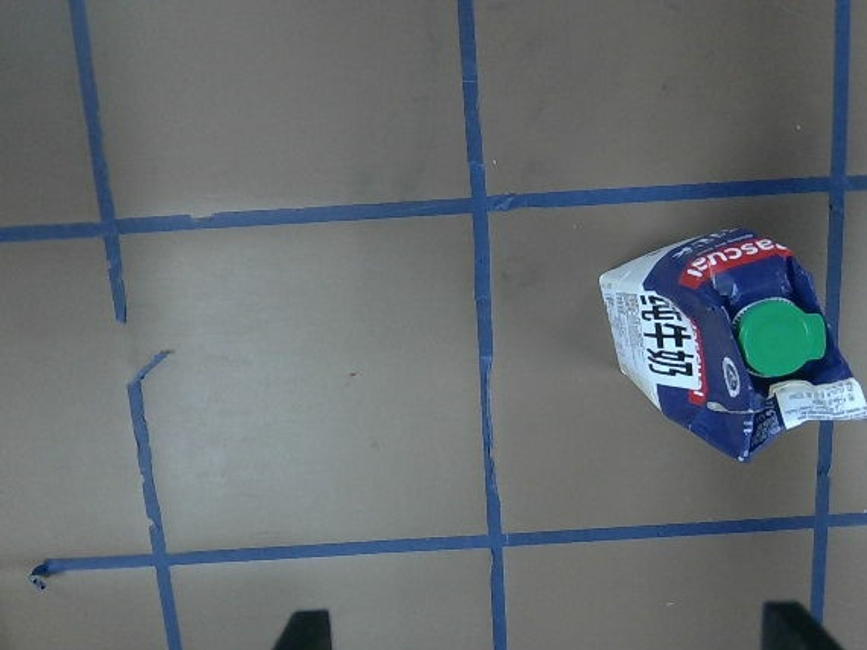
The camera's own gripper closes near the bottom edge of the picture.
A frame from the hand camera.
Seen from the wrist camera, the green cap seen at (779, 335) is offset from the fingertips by 0.107 meters right.
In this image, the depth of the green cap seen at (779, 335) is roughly 0.290 meters.
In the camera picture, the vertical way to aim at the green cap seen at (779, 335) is up.
